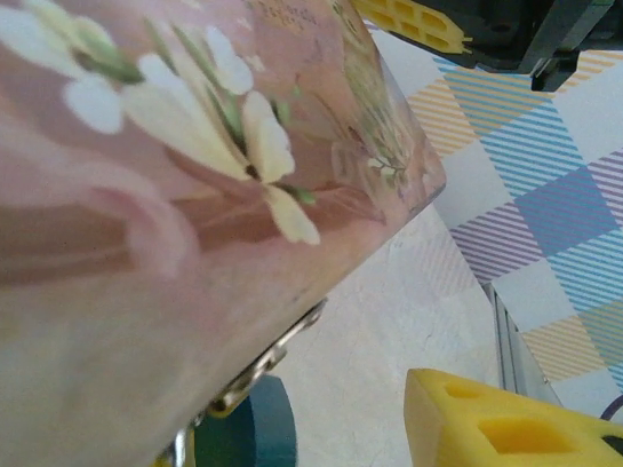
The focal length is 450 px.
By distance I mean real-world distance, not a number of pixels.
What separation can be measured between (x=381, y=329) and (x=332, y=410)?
8.2cm

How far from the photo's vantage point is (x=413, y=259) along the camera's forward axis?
0.369 meters

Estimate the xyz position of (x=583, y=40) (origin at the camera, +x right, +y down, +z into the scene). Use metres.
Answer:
(0.085, -0.060, 0.137)

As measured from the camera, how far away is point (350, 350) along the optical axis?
0.221 m

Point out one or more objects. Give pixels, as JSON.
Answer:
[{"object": "padlock", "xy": [268, 355]}]

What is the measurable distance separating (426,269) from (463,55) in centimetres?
24.4

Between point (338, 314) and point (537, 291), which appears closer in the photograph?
point (338, 314)

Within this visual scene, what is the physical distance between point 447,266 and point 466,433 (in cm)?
40.0

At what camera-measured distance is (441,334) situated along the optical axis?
34.4 centimetres

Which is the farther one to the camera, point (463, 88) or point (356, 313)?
point (463, 88)

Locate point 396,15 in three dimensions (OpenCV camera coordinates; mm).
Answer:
(31, -81, 164)

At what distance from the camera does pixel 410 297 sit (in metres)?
0.325

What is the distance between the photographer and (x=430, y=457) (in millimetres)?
77

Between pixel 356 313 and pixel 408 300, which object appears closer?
pixel 356 313

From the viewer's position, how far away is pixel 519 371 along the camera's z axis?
0.502 m

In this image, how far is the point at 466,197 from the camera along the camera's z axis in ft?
1.880

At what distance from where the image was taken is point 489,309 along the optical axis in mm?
522

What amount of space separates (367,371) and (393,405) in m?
0.025
